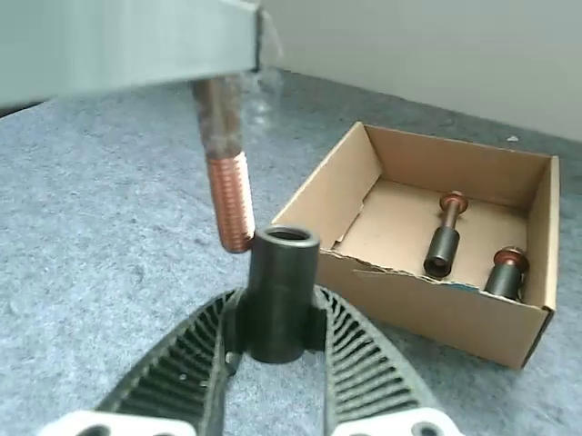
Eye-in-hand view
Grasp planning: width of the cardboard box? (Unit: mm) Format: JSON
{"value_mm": 154}
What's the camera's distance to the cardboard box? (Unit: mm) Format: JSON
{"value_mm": 345}
